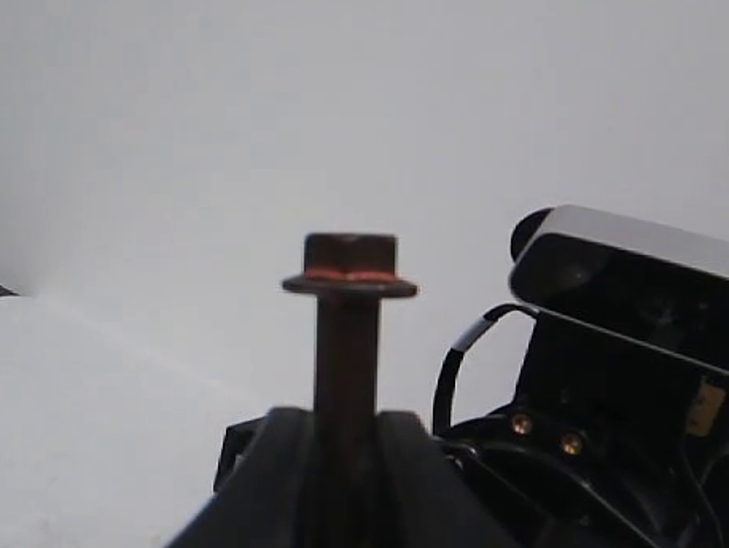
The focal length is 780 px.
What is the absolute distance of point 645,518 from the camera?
6.77 inches

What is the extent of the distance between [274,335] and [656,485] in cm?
60.3

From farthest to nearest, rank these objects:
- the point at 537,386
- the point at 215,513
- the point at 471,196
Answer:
the point at 471,196 > the point at 537,386 > the point at 215,513

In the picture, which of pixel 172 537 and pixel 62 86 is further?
pixel 62 86

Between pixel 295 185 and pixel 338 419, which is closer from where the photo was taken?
pixel 338 419

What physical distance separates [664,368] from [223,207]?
2.023 feet

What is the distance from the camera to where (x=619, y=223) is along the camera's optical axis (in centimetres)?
19.8

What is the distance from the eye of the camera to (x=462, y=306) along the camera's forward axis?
72.9cm

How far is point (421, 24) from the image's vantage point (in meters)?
0.696

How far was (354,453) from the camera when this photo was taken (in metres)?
0.111

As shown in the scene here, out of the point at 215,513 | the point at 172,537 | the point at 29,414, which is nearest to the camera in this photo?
the point at 215,513

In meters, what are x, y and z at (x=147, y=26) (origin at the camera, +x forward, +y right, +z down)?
(0.764, -0.214, -0.244)

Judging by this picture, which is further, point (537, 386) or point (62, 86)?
point (62, 86)

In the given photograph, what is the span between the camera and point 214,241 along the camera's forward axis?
788 mm

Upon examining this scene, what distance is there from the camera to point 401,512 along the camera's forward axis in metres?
0.090

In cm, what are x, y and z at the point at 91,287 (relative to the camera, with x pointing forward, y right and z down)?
(82.8, -29.1, 1.4)

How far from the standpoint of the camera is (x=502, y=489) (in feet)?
0.595

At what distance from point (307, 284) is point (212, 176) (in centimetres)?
69.0

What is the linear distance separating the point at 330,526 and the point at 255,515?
0.092ft

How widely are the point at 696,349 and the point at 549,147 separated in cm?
51.7

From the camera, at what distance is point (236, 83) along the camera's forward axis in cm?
75.2

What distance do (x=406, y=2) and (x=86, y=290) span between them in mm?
443

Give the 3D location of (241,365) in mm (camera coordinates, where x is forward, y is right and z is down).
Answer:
(799, -126, 94)
